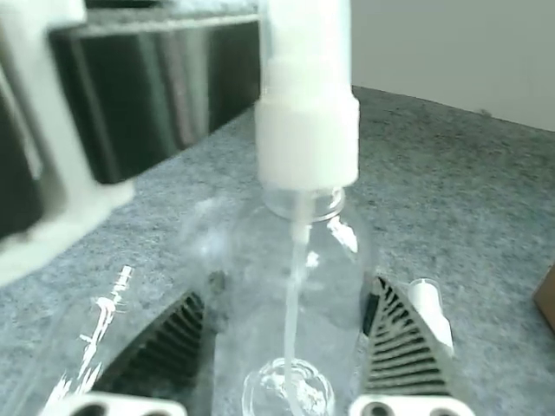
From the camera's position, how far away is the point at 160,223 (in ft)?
0.885

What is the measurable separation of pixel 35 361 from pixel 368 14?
396 millimetres

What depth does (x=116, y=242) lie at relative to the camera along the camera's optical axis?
256 mm

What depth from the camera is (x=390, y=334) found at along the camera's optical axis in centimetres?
9.8

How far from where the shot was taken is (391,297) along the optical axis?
4.41 inches

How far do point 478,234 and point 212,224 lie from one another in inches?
7.30

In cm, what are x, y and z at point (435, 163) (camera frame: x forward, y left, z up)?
(33.6, -12.7, 3.9)

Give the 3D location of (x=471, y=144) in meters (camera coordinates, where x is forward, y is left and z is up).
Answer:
(0.359, -0.168, 0.059)

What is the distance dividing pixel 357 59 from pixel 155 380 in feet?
1.347

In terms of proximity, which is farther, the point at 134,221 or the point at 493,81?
the point at 493,81

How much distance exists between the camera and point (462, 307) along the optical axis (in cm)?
22.8

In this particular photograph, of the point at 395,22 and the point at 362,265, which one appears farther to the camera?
the point at 395,22

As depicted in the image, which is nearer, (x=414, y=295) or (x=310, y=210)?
(x=310, y=210)

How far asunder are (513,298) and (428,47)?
26.4 cm

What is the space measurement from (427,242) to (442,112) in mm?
193

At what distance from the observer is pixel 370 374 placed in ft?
0.291

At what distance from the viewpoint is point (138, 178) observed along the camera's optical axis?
0.306 m

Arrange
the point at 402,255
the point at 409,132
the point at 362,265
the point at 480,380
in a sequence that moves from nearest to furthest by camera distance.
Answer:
the point at 362,265 < the point at 480,380 < the point at 402,255 < the point at 409,132

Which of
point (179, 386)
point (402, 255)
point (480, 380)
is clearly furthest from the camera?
point (402, 255)

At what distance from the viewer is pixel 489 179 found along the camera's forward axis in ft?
1.055

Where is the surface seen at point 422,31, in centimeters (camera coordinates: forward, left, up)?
(38.3, -13.2, 17.3)

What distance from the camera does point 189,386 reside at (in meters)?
0.088

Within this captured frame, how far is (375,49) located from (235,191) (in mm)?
234
